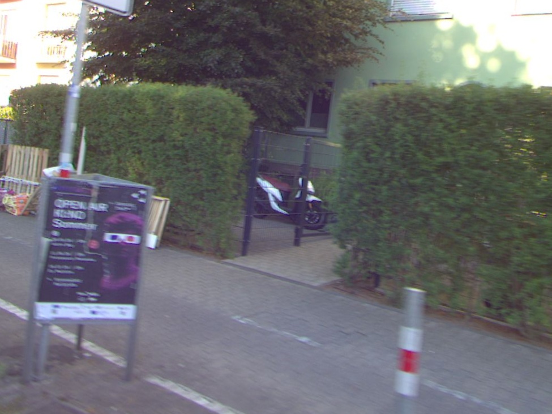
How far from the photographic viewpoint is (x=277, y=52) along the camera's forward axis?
11630 millimetres

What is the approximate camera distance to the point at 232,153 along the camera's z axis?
7749 millimetres

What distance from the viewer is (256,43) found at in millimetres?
11060

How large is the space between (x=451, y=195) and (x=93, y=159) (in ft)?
20.4

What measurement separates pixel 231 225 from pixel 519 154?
13.2 ft

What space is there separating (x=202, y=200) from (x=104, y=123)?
2.27 meters

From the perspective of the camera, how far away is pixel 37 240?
7.78 meters

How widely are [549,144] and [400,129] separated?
149 centimetres

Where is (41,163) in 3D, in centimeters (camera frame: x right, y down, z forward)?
(-426, -76, 1019)

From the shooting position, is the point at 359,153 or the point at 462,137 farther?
the point at 359,153

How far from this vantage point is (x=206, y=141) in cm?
767

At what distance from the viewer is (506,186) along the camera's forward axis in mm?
5470

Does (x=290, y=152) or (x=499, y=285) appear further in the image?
(x=290, y=152)

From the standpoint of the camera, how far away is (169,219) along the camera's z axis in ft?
27.5

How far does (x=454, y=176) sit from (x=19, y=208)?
24.9 feet

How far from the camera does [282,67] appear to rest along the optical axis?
11.6 meters

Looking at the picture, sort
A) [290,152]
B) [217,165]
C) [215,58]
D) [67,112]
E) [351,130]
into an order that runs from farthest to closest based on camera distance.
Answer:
1. [290,152]
2. [215,58]
3. [67,112]
4. [217,165]
5. [351,130]

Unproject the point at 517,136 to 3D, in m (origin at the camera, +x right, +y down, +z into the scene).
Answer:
(2.34, -0.66, 5.35)

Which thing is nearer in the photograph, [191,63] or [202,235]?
[202,235]

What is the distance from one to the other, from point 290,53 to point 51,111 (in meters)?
4.72

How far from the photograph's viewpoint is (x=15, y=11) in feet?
83.4

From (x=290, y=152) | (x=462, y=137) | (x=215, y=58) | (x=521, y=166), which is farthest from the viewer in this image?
(x=290, y=152)

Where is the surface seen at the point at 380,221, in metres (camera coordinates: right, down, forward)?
(1.21, 0.15, 6.50)
